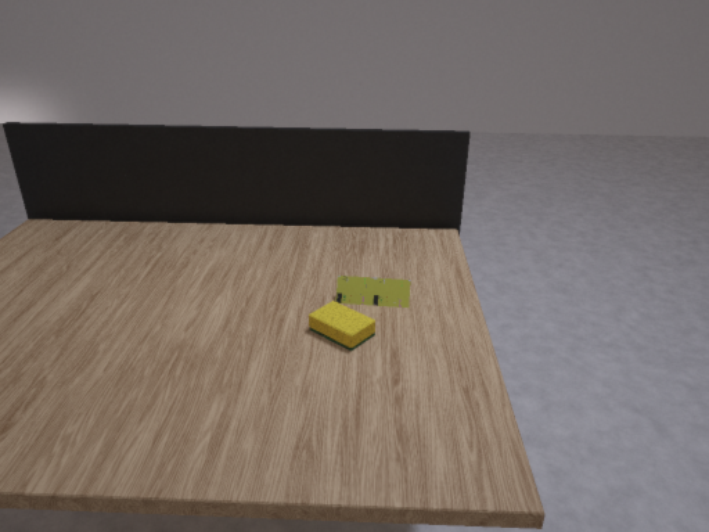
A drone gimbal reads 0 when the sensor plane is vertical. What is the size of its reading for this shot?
about 27°

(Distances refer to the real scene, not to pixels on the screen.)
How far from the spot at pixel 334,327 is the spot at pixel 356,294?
about 0.15 m

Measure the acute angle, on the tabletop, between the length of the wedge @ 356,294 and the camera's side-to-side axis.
about 6°

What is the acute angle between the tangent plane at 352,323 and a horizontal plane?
about 1°

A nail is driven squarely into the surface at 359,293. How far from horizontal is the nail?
about 33°

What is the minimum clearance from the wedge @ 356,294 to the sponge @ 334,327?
about 0.05 m

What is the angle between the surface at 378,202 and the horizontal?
about 90°

